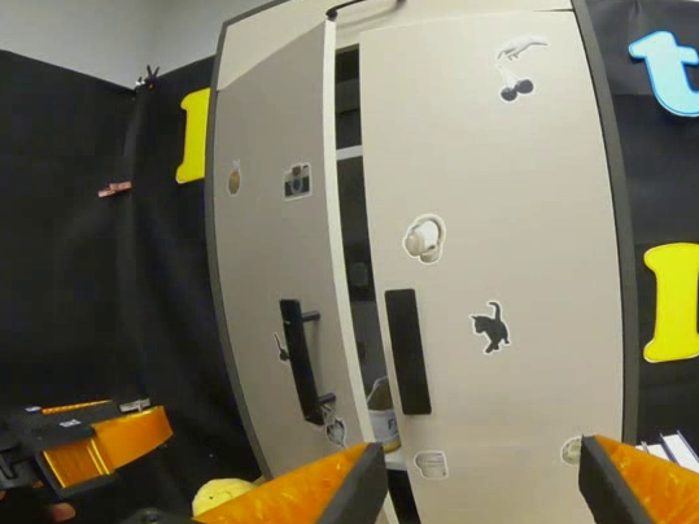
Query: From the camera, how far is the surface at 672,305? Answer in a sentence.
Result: It's roughly 72.0 cm from the lens.
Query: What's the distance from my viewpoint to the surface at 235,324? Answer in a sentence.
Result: The depth is 51.3 cm.
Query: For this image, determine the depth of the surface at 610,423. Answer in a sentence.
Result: It's roughly 34.5 cm from the lens.
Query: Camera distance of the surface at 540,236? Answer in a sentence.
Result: That's 36.9 cm.
